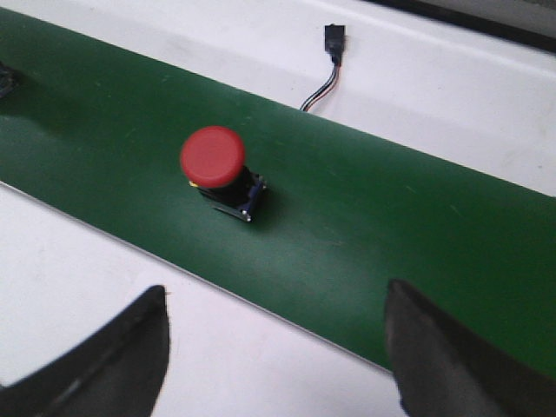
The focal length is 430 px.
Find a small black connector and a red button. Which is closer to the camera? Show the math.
Small black connector: pixel (334, 32), depth ≈ 41.4 cm
Red button: pixel (213, 152), depth ≈ 23.3 cm
Compare the depths: 23.3 < 41.4
Closer to the camera: red button
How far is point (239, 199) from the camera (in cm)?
27.2
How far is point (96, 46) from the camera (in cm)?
37.3
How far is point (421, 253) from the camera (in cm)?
28.4
